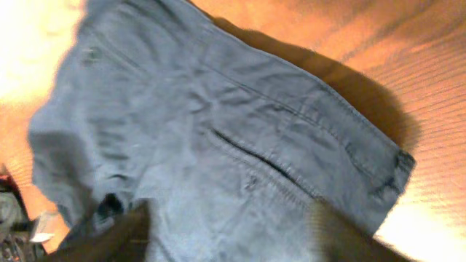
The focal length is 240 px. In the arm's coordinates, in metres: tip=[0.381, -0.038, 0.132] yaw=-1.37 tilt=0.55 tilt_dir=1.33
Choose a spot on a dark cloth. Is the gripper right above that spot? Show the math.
Dark cloth: pixel (183, 122)
Going straight down, the gripper lands at: (306, 142)
Gap right in the picture ≈ -0.147 m
Gap up in the picture ≈ 0.004 m
Picture right, in the arm's axes = (cos(yaw), sin(yaw)) = (cos(-1.37), sin(-1.37)) = (0.199, -0.980)
Picture up, in the arm's axes = (-sin(yaw), cos(yaw)) = (0.980, 0.199)
Move = gap right × picture right + gap up × picture up = -0.147 × (0.199, -0.980) + 0.004 × (0.980, 0.199) = (-0.025, 0.145) m
New position = tip + move = (0.381, -0.038) + (-0.025, 0.145) = (0.356, 0.107) m
Length of the move = √((-0.025)² + 0.145²) = 0.147 m
Lined up (within 0.02 m)? 0.147 ≥ 0.02, so no
